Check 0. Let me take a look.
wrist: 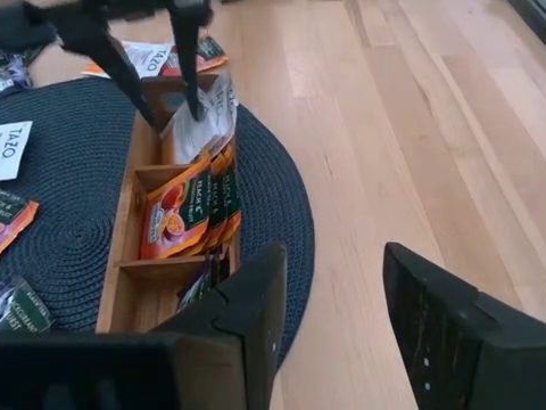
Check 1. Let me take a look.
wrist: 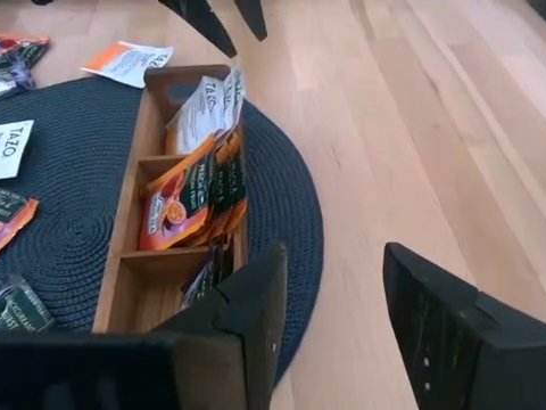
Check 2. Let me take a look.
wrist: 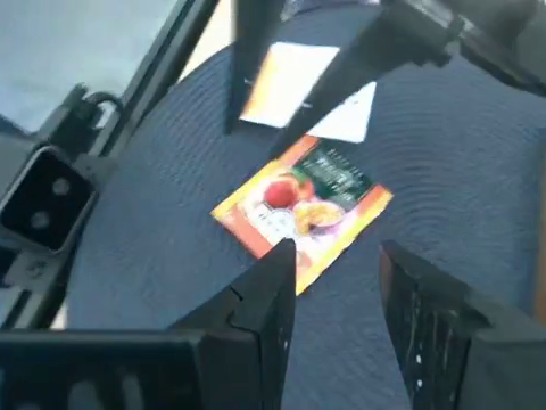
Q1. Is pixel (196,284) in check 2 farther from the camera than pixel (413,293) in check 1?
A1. Yes.

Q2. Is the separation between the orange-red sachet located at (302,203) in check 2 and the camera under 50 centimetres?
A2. Yes.

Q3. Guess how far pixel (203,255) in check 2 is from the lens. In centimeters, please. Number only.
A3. 20.1

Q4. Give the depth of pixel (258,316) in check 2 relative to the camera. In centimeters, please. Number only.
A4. 6.5

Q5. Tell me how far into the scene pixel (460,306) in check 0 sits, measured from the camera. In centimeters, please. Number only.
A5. 6.6

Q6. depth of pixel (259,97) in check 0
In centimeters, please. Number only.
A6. 39.6

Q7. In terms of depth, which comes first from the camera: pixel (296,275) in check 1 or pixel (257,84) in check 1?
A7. pixel (296,275) in check 1

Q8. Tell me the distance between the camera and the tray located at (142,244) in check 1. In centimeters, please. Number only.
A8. 25.0

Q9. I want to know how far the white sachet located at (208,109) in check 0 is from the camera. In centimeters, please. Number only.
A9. 29.7

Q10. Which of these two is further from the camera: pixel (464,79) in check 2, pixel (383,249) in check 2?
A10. pixel (464,79) in check 2

